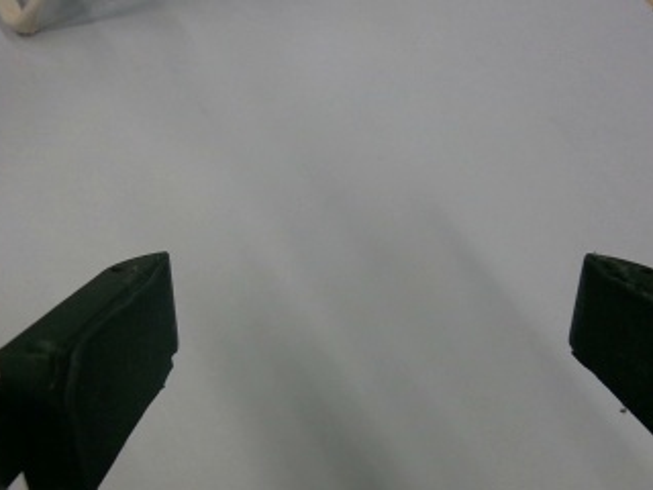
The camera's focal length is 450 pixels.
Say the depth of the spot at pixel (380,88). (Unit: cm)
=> ~23.8cm
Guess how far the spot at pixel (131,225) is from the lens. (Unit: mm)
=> ~194mm
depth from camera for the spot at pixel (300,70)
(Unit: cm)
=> ~23.6cm
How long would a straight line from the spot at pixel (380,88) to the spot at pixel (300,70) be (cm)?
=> ~4.4cm
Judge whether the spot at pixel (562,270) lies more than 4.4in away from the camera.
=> yes
